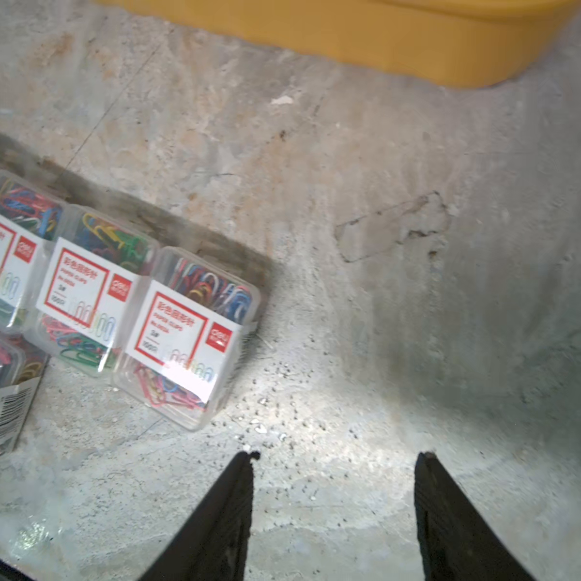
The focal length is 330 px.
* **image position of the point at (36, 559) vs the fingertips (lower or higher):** lower
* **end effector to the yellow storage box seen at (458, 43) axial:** 3.2 in
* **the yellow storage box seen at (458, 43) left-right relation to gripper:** right
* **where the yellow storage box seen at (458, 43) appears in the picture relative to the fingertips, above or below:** above
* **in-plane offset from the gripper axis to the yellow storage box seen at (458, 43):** right by 1.8 in; up by 4.3 in
